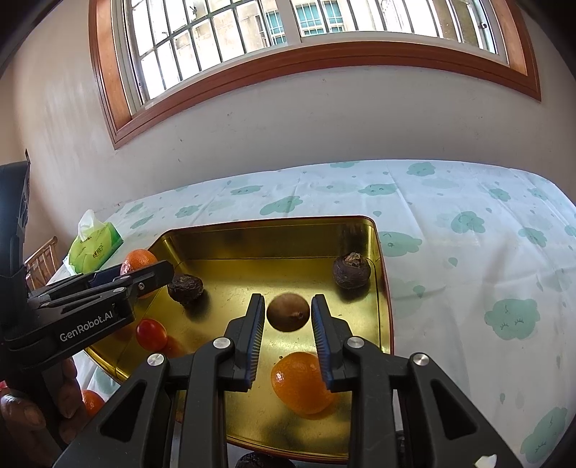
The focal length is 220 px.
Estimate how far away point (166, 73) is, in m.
0.63
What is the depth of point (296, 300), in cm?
11.5
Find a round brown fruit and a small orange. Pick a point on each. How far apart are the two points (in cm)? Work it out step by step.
Round brown fruit: at (288, 311), depth ≈ 11.2 cm
Small orange: at (302, 382), depth ≈ 10.4 cm
Gap in the image plane ≈ 4.1 cm
Depth gap = 11.2 − 10.4 = 0.8 cm
Distance = √(gap in the image plane² + depth gap²) = √(4.1² + 0.8²) = 4.2 cm
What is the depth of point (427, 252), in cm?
19.6
